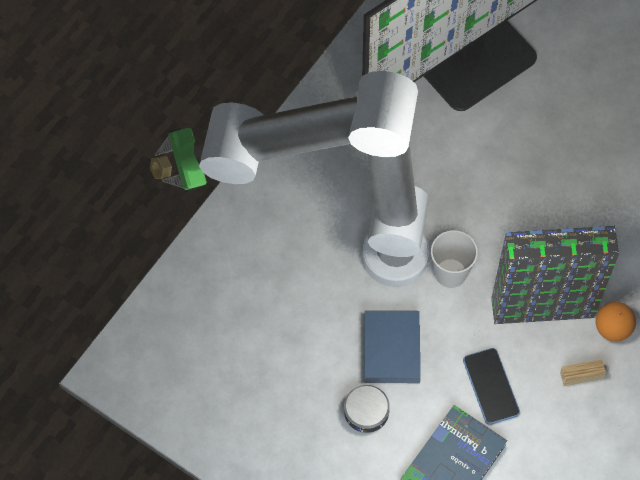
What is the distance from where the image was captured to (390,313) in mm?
3076

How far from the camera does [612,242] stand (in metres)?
2.830

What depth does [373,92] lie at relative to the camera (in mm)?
2616

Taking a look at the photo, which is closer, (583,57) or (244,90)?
(583,57)

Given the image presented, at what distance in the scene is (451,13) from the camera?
3080mm

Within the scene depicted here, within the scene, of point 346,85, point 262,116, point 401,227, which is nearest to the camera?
point 262,116

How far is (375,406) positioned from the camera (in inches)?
117.82

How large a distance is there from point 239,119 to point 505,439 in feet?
2.551

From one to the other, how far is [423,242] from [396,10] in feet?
1.554

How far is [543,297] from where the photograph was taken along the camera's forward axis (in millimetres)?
2986

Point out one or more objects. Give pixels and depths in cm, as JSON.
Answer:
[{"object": "box", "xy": [553, 274], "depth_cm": 288.9}, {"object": "phone", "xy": [491, 386], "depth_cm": 303.5}]

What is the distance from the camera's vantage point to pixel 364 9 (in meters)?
3.392

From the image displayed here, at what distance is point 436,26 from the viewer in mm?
3083

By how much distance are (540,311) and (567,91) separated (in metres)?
0.516

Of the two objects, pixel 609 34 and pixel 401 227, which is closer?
pixel 401 227

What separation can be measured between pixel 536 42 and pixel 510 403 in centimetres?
79.5

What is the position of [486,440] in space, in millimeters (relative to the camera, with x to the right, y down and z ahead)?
(306, 368, 2969)

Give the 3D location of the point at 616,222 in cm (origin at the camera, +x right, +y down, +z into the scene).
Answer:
(58.4, -3.4, 318.2)
